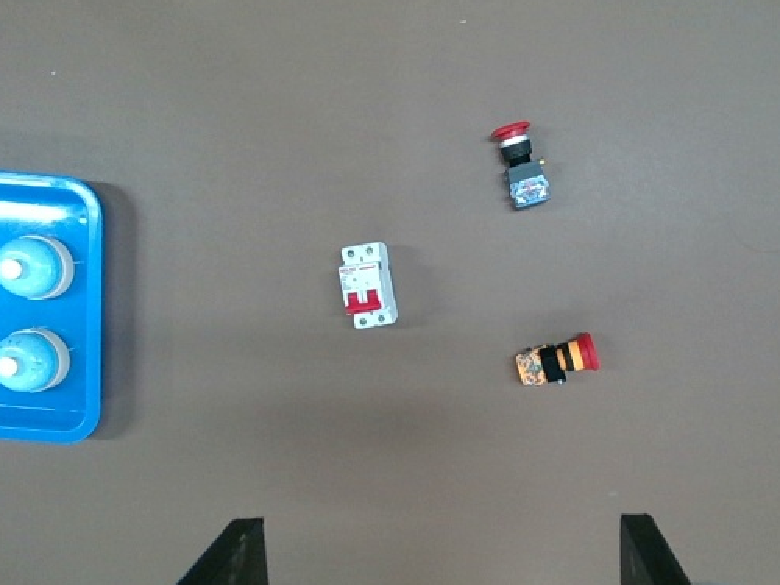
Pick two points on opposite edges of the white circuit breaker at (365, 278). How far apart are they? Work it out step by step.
Real span ≈ 7.5 cm
Opposite edges: (360, 246), (373, 326)
Apparent span = √((373 − 360)² + (326 − 246)²) = 81 px
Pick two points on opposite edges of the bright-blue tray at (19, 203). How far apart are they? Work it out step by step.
Real span ≈ 26.2 cm
Opposite edges: (41, 175), (41, 440)
Apparent span = 440 − 175 = 265 px
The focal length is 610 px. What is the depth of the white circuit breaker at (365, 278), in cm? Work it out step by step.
Distance from the camera = focal length × real span / apparent span = 610 × 7.5 / 81 = 56.5 cm
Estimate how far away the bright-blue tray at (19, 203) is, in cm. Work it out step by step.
Distance from the camera = focal length × real span / apparent span = 610 × 26.2 / 265 = 60.3 cm
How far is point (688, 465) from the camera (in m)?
0.620
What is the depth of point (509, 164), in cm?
58.7
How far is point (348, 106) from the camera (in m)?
0.588
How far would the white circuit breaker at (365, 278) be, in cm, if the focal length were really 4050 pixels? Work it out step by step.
Distance from the camera = focal length × real span / apparent span = 4050 × 7.5 / 81 = 375.0 cm
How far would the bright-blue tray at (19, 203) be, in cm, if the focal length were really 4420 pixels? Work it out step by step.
Distance from the camera = focal length × real span / apparent span = 4420 × 26.2 / 265 = 437.0 cm
